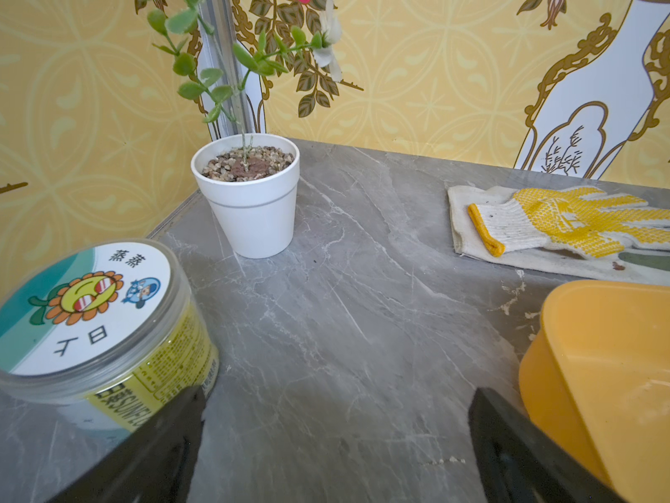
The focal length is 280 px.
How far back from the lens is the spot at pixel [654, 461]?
6.5 in
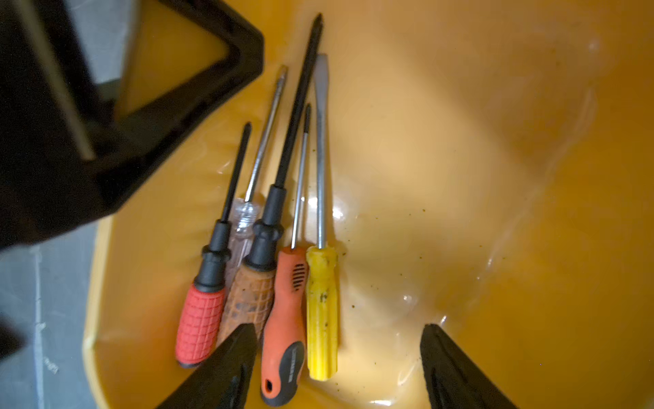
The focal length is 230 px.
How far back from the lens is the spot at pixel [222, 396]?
3.1 in
